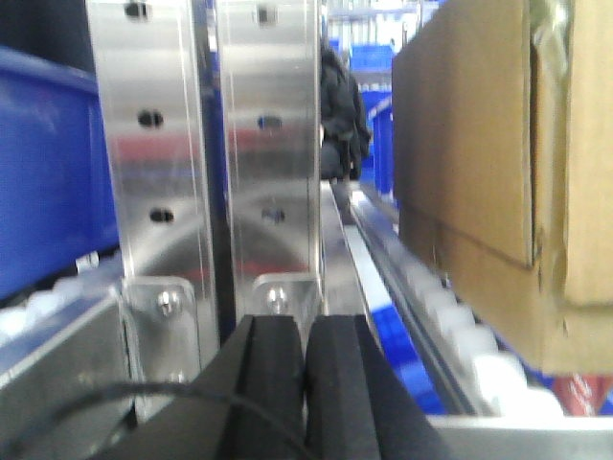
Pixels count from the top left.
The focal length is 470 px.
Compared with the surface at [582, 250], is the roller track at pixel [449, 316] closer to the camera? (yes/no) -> No.
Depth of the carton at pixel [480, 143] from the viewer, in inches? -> ~10.9 in.
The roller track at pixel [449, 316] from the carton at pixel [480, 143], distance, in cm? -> ~11.3 cm.
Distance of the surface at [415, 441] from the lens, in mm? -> ~67 mm.
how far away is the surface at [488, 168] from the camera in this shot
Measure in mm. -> ~266 mm.
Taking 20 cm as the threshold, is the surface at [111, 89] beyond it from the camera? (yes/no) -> Yes.
